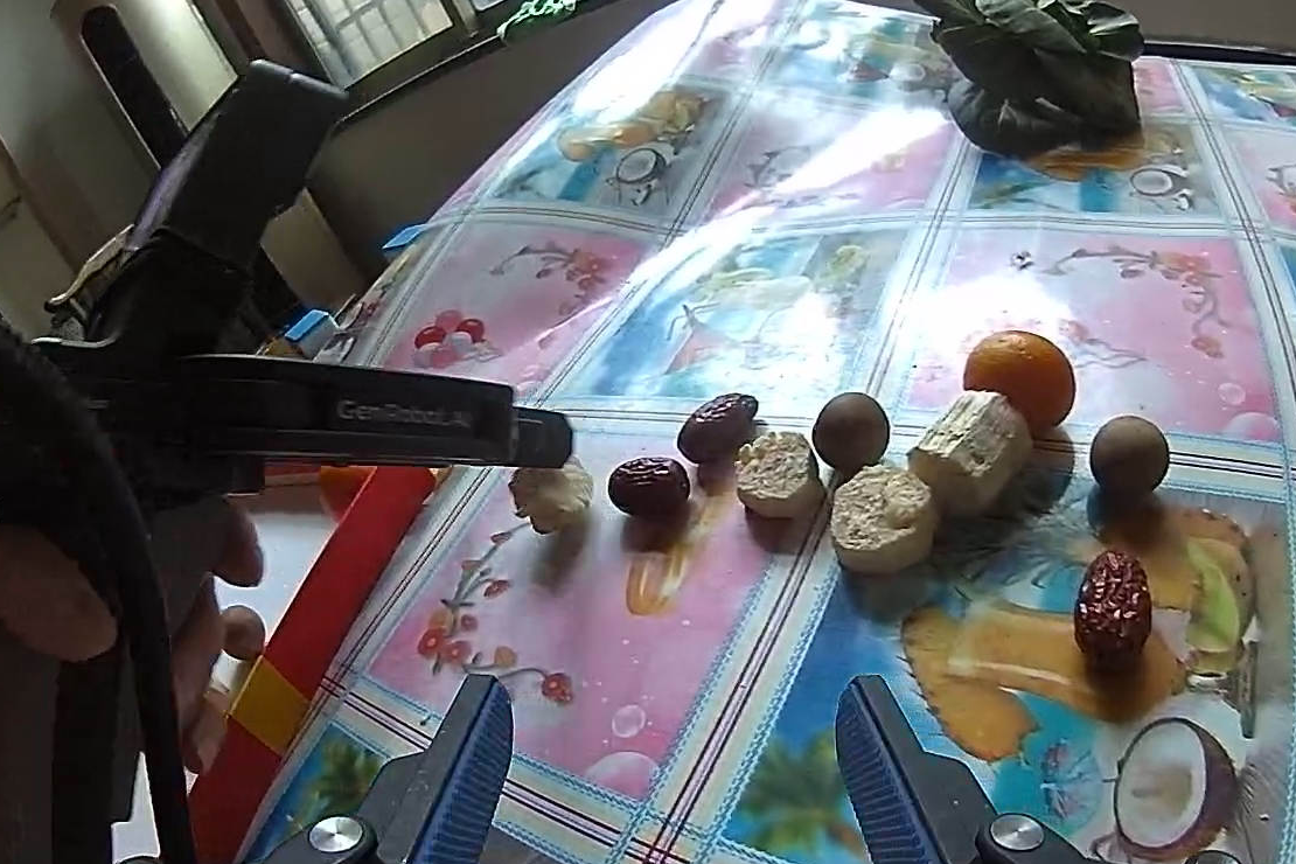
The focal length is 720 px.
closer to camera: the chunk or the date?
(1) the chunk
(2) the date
2
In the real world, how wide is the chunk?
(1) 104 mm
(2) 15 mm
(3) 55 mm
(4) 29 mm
4
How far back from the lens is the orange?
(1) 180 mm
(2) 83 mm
1
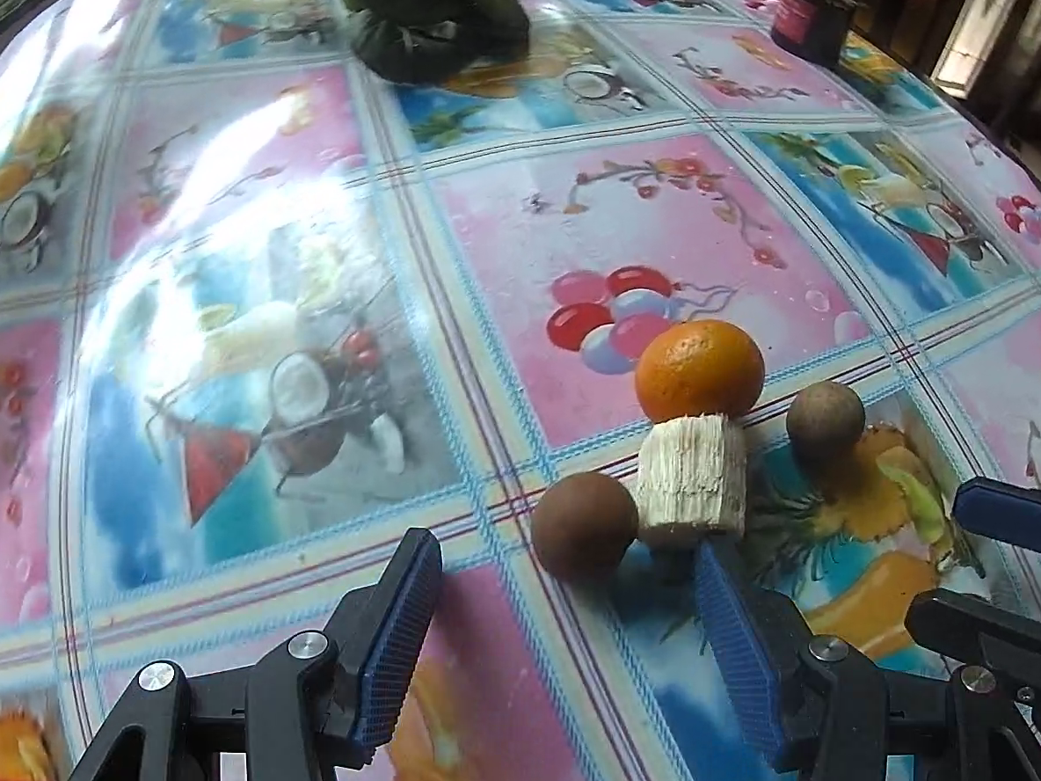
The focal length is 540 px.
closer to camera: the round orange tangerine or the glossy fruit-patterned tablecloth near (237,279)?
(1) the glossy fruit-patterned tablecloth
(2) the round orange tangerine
2
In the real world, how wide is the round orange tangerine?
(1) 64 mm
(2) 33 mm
2
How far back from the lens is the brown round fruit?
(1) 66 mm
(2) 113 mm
2
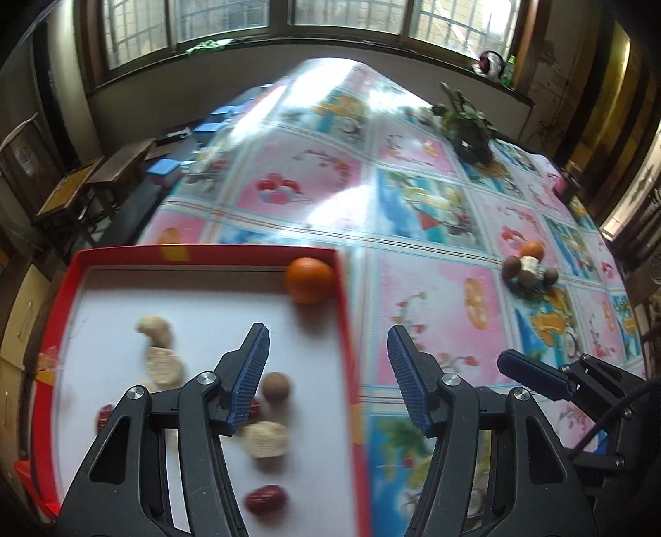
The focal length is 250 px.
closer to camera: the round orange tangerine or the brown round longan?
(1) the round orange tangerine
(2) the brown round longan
2
